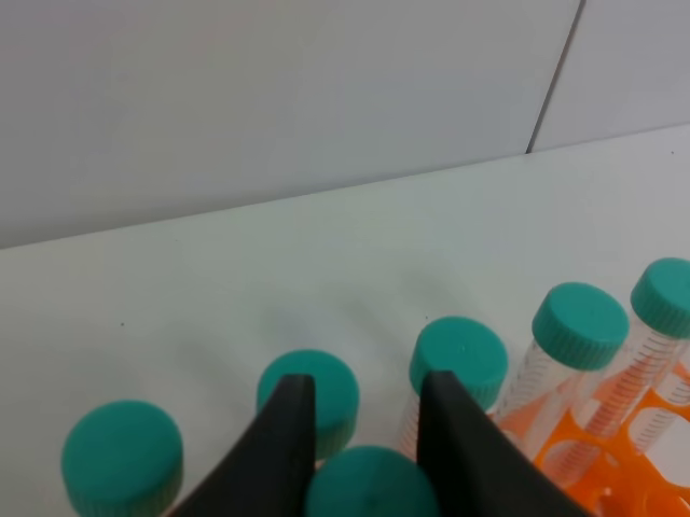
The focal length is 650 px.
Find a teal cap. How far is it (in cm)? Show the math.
Pixel: (123, 449)
Edges: (61, 458), (181, 458)
Apparent size = 181 - 61 = 120 px
Physical size ≈ 2.1 cm
Distance = focal length × physical size / apparent size = 650 × 2.1 / 120 = 11.4 cm
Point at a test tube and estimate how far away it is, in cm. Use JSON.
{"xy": [578, 323], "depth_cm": 17.1}
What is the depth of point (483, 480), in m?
0.085
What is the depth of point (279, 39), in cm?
34.1
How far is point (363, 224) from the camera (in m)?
0.409
